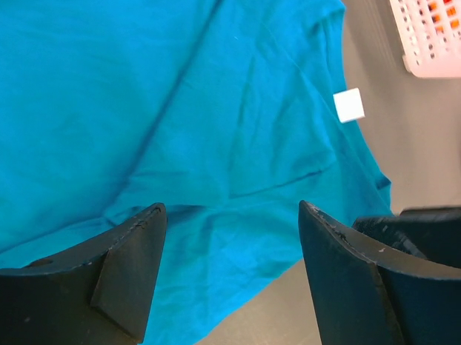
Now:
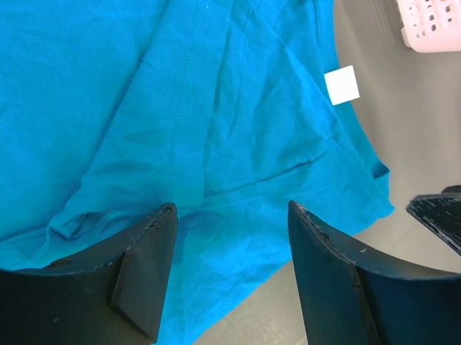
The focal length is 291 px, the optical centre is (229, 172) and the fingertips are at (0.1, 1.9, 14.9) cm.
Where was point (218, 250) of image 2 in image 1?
[238, 246]
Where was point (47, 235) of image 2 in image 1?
[102, 224]
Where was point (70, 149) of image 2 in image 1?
[120, 153]
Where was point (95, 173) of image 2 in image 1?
[141, 174]
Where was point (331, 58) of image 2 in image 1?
[340, 81]
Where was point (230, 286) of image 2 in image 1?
[247, 279]
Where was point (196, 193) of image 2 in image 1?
[222, 195]
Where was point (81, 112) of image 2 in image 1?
[130, 122]
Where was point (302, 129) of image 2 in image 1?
[314, 142]
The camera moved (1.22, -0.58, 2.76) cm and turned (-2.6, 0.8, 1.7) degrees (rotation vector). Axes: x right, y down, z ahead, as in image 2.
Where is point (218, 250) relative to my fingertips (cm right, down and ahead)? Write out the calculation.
Same point in image 1: (238, 246)
Lens distortion: small
Without the rotation = (238, 246) rotated by (2.6, -0.8, -1.7) degrees = (236, 232)
Shift in x = 236 - 218 = 18 px
Pixels from centre = 236 - 229 = 7 px
Depth = (focal length * move right - pixels from centre * move ahead) / shift = (291 * 1.22 - 7 * 2.76) / 18 = (355.02 - 19.32) / 18 = 335.7 / 18 = 18.6 cm
Right of the camera = (x - centre x) * depth / focal length = (218 - 229) * 18.6 / 291 = -0.7 cm
Down from the camera = (y - centre y) * depth / focal length = (250 - 172) * 18.6 / 291 = 5.0 cm
From the fingertips = (right, down, depth) - fingertips = (-0.7, 5.0, 18.6) - (0.1, 1.9, 14.9) = (-0.8, 3.1, 3.7) cm
If I closed now, would that point be between the fingertips? no
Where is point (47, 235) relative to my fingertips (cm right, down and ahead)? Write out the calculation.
Same point in image 1: (102, 224)
Lens distortion: small
Without the rotation = (102, 224) rotated by (2.6, -0.8, -1.7) degrees = (99, 215)
Shift in x = 99 - 47 = 52 px
Pixels from centre = 99 - 229 = -130 px
Depth = (focal length * move right - pixels from centre * move ahead) / shift = (291 * 1.22 - (-130) * 2.76) / 52 = (355.02 - (-358.8)) / 52 = 713.82 / 52 = 13.7 cm
Right of the camera = (x - centre x) * depth / focal length = (47 - 229) * 13.7 / 291 = -8.6 cm
Down from the camera = (y - centre y) * depth / focal length = (235 - 172) * 13.7 / 291 = 3.0 cm
From the fingertips = (right, down, depth) - fingertips = (-8.6, 3.0, 13.7) - (0.1, 1.9, 14.9) = (-8.7, 1.1, -1.2) cm
If I closed now, would that point be between the fingertips? no
